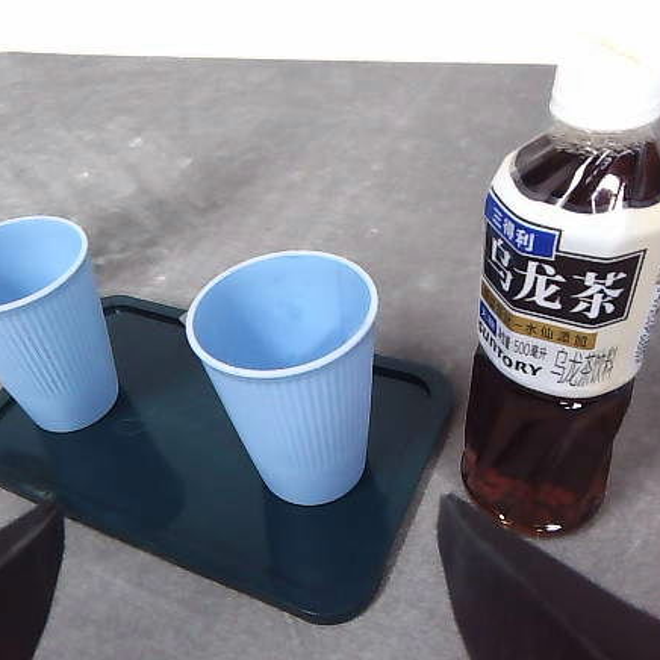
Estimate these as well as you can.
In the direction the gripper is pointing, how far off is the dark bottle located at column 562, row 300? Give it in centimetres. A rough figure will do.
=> approximately 11 cm
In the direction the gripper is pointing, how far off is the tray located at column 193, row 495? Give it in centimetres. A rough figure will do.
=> approximately 21 cm
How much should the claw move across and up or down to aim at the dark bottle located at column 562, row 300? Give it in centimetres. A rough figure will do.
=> 10 cm right, 1 cm up
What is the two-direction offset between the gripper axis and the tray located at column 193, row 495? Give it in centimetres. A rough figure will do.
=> 3 cm left, 13 cm down
